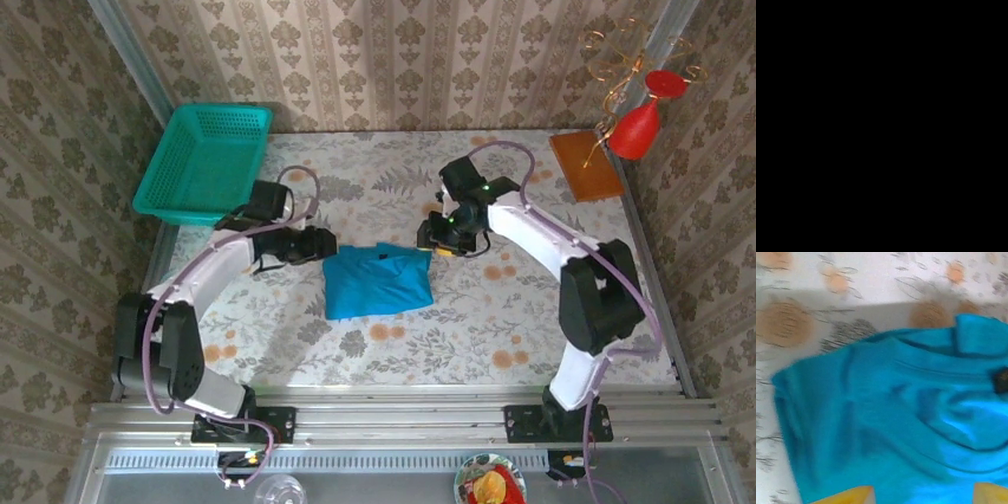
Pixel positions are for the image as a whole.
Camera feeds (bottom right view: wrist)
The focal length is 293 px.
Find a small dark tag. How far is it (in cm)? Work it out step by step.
Pixel: (1000, 380)
Opposite edges: (1001, 369), (1005, 393)
Apparent span = √((1005 − 1001)² + (393 − 369)²) = 24 px
Real span ≈ 1.6 cm
Depth = focal length × real span ÷ apparent span = 293 × 1.6 ÷ 24 = 19.5 cm
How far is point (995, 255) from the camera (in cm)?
26.8
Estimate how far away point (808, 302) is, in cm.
17.9
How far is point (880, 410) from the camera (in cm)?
15.6
